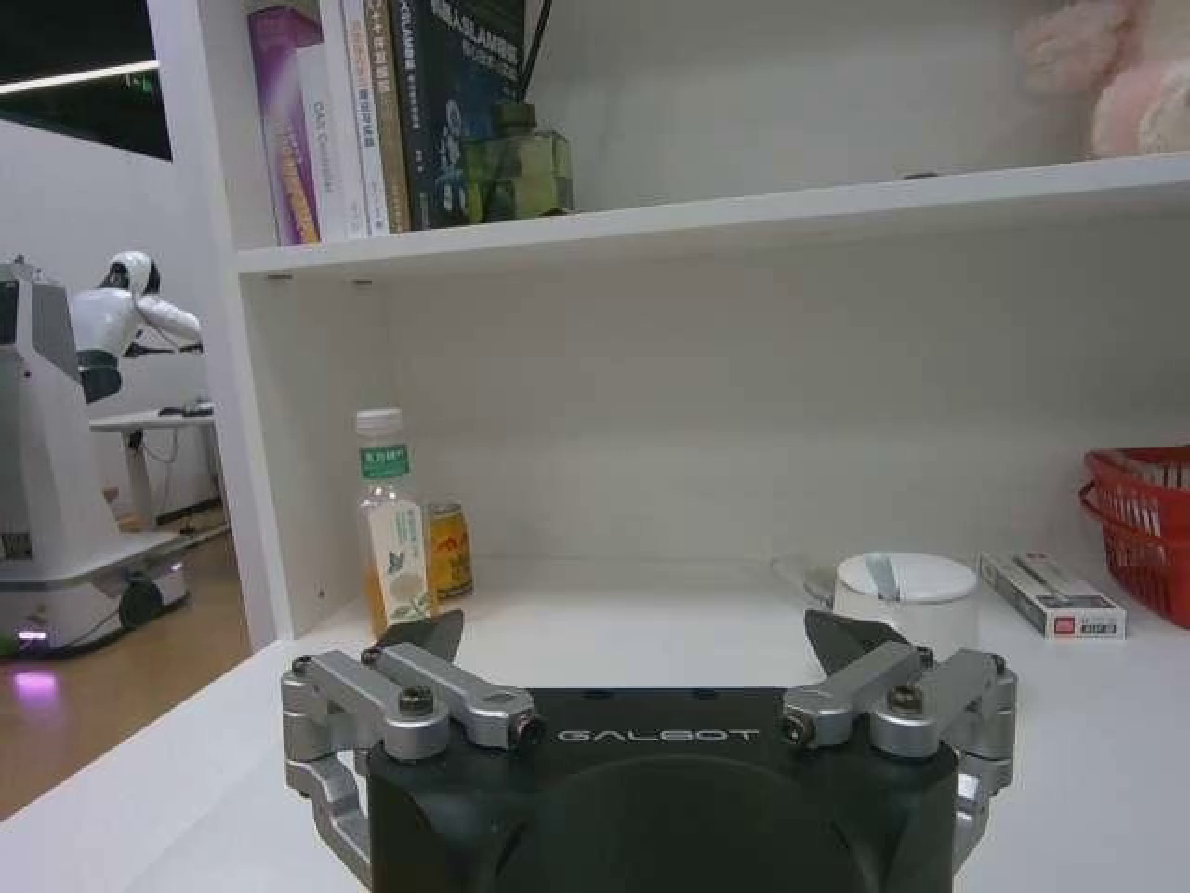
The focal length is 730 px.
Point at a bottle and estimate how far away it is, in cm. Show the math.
Position in the image: (391, 510)
Endpoints: (359, 524), (422, 516)
Span in pixels = sqrt((422 - 359)^2 + (524 - 516)^2) = 64 px
Real span ≈ 5.3 cm
Depth = focal length * real span / span in pixels = 730 * 5.3 / 64 = 60.5 cm
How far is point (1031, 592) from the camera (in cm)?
59.9
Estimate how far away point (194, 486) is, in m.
4.38
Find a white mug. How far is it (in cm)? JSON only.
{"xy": [926, 603], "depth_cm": 43.1}
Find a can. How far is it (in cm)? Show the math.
Position in the image: (452, 581)
Endpoints: (449, 502), (452, 595)
Span in pixels = sqrt((452 - 449)^2 + (595 - 502)^2) = 93 px
Real span ≈ 9.2 cm
Depth = focal length * real span / span in pixels = 730 * 9.2 / 93 = 72.2 cm
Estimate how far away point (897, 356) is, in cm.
72.1
